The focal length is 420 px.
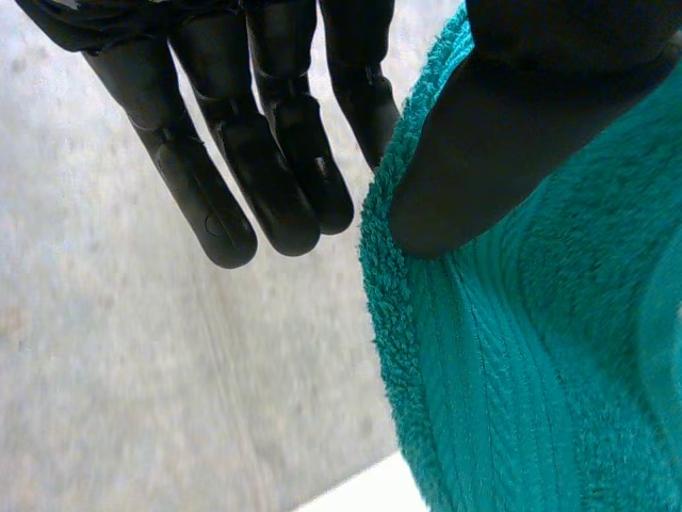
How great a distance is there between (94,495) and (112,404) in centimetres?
11.6

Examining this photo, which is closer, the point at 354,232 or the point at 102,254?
the point at 102,254

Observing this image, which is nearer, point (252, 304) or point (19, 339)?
point (19, 339)

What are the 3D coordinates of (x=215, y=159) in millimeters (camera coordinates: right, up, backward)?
(-217, 172, -719)

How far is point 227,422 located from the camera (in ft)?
2.137

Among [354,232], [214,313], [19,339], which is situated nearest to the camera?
[19,339]

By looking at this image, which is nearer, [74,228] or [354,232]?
[74,228]

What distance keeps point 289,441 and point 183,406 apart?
0.596ft

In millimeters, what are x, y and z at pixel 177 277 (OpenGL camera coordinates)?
(-258, -29, -655)

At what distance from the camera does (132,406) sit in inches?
23.46

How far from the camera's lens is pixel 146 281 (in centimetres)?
63.3

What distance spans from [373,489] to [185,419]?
12.41 inches

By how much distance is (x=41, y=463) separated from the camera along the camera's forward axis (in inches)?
21.19

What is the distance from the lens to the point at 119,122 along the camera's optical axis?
0.654 metres

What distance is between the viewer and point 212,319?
669 mm

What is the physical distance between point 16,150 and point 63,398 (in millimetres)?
351

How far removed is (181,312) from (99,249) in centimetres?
14.9

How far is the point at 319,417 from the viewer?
0.722 meters

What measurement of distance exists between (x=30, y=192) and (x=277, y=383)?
0.462 metres

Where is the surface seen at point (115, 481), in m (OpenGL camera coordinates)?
(-0.312, -0.306, -0.571)

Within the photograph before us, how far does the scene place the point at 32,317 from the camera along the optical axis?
56.0 cm

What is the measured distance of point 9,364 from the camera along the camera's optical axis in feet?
1.772

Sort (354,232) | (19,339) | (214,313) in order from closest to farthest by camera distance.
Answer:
(19,339) < (214,313) < (354,232)
